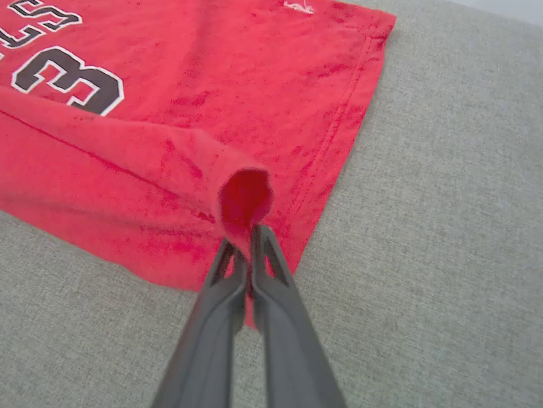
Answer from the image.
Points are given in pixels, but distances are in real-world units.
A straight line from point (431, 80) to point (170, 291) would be 22.4 cm long.
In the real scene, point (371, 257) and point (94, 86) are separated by 20.1 cm, point to point.
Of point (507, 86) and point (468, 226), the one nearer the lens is point (468, 226).
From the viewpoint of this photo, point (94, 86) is 20.8 cm away.
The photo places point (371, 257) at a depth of 17.5 cm.
